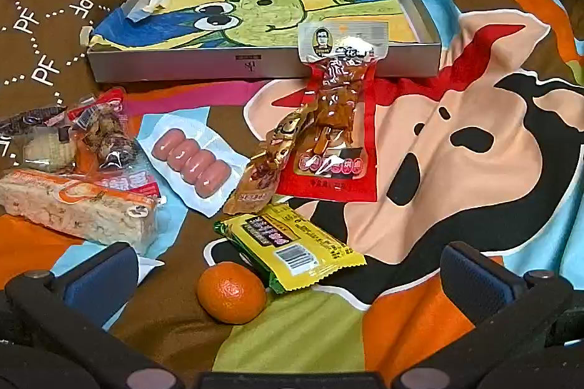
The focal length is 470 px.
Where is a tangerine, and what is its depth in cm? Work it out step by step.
Pixel: (232, 293)
Edge pixels: (201, 273), (260, 314)
Size in the image = sqrt((260 - 201)^2 + (314 - 273)^2) = 72 px
True size: about 3.9 cm
Distance = focal length * true size / size in the image = 470 * 3.9 / 72 = 25.5 cm
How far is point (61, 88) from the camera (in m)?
0.45
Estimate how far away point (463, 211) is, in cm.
26.0
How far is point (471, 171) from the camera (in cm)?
29.7
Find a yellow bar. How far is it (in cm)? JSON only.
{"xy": [291, 244], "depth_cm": 27.6}
